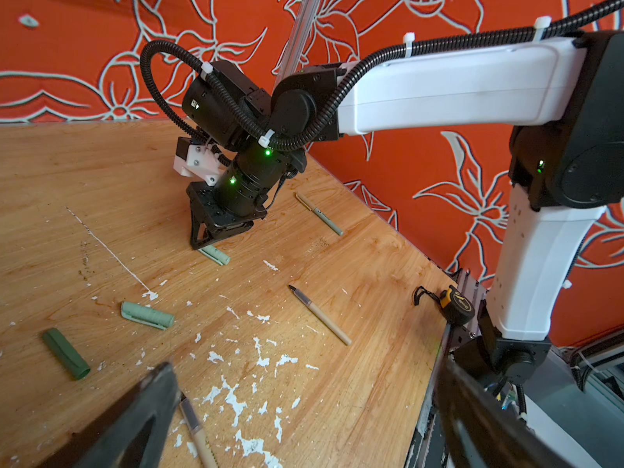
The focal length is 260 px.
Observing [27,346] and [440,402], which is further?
[27,346]

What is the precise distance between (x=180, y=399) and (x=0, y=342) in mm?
171

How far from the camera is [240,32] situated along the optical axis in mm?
618

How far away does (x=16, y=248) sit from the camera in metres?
0.291

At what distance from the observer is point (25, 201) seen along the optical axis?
1.075ft

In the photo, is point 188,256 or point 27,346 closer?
point 27,346

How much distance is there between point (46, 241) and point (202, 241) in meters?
0.179

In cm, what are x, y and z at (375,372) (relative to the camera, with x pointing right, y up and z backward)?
(9.3, -18.9, -39.5)

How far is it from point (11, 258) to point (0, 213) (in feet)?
0.228

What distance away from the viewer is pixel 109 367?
263mm

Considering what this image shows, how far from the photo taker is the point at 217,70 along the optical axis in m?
0.250

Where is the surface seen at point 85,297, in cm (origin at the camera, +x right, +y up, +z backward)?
(-25.8, -6.7, -29.1)

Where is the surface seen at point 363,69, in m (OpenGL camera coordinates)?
(0.042, 0.127, -0.214)

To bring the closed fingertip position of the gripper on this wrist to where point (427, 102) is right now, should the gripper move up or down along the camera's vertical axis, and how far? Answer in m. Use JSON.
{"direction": "up", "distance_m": 0.152}

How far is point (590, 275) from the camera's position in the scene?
0.583 m

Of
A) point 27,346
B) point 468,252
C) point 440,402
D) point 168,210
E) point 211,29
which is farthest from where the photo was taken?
point 468,252

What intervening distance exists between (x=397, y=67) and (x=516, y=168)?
17.2 centimetres

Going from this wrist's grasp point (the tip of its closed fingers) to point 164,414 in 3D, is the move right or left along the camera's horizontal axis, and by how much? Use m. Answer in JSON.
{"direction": "left", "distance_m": 0.044}

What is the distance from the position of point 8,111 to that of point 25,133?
0.057 metres

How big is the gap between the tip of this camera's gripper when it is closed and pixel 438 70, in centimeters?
22.9

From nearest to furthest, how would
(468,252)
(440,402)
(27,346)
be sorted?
(440,402) < (27,346) < (468,252)

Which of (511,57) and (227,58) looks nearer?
(511,57)

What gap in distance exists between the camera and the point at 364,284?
1.674ft

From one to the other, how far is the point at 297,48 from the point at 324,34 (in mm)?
89

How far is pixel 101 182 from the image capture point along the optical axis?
0.398 metres

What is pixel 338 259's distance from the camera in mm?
525

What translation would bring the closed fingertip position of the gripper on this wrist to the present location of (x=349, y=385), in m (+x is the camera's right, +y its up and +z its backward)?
(0.055, -0.143, -0.270)
